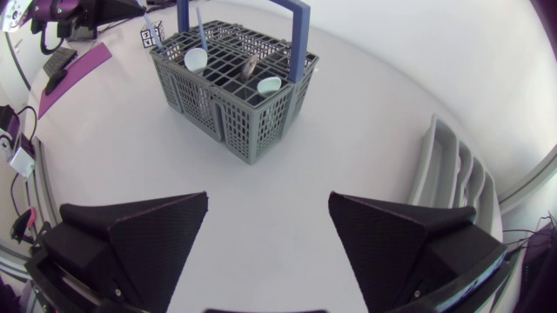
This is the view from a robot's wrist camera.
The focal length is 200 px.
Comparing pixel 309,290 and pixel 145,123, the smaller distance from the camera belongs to pixel 309,290.
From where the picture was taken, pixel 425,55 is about 0.434 m away.
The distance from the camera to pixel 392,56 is 0.520 m.
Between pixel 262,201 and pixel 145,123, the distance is 0.250 m.
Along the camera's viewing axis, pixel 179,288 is 0.178 m out.
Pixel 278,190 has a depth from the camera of 0.267 m.
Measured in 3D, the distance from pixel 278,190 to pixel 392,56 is 0.590 m.
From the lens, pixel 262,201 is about 0.257 m away.
